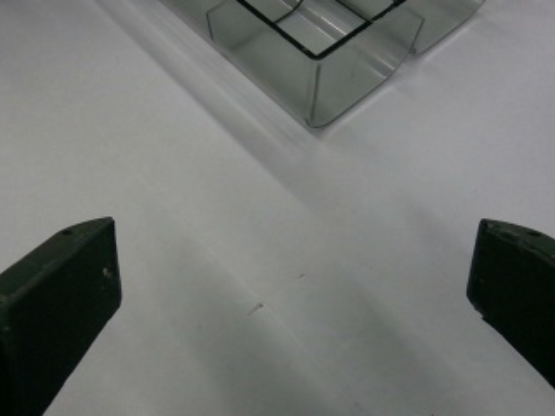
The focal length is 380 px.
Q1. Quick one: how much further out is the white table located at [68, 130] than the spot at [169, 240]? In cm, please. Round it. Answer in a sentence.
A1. Along the depth axis, the white table located at [68, 130] lies beyond the spot at [169, 240] by 2 centimetres.

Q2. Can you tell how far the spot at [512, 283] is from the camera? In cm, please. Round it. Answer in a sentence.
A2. The spot at [512, 283] sits 8 centimetres from the camera.

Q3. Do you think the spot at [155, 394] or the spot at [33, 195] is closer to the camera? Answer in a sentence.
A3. The nearer to the camera, of the spot at [155, 394] and the spot at [33, 195], is the spot at [155, 394].

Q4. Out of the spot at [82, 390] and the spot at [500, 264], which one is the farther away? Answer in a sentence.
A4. In this photo, of the spot at [82, 390] and the spot at [500, 264], the more distant one is the spot at [82, 390].

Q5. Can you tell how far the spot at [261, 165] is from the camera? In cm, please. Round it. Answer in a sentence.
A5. The spot at [261, 165] lies at roughly 15 centimetres from the camera.

